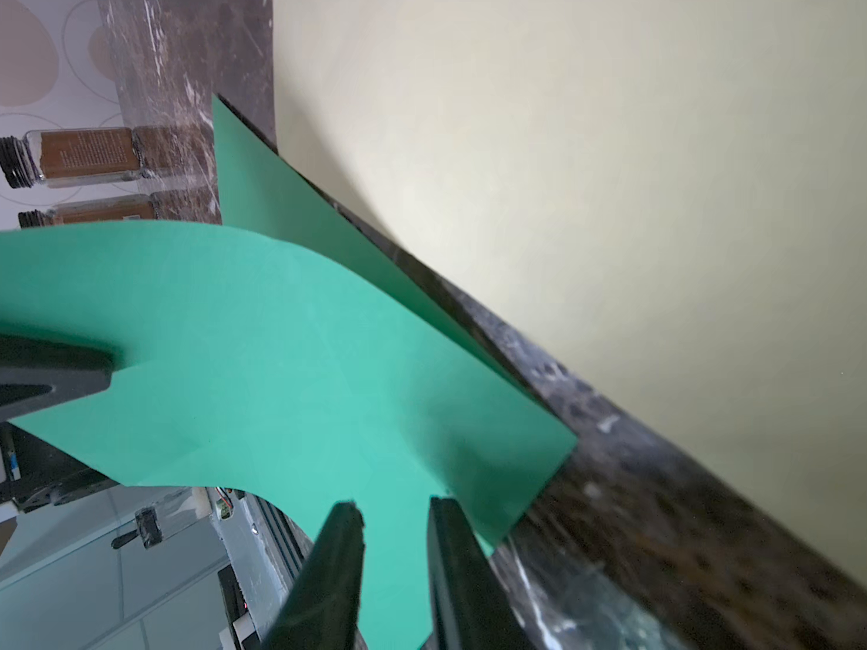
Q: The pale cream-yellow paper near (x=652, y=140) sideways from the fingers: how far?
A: Maybe 33 mm to the right.
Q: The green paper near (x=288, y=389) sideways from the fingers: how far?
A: Maybe 37 mm to the left.
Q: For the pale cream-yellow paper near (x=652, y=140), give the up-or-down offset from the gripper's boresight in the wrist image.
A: About 82 mm up.
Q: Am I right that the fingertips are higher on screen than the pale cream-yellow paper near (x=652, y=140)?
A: No.
